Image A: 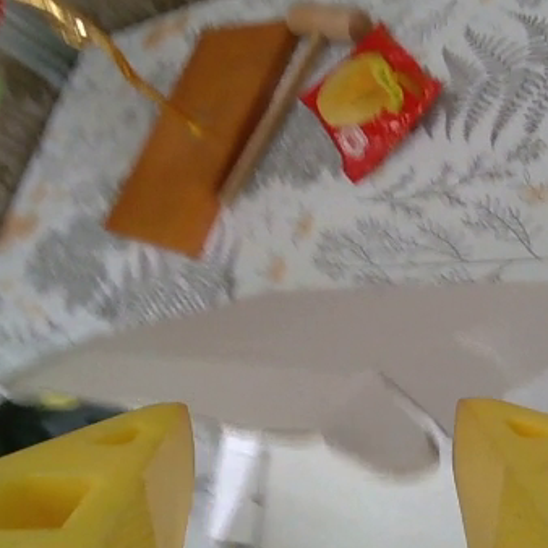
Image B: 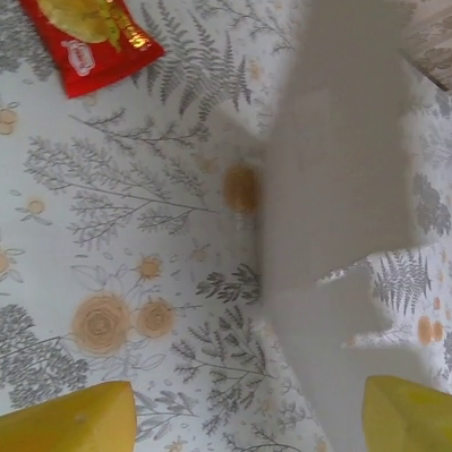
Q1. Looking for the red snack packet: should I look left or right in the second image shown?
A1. Left.

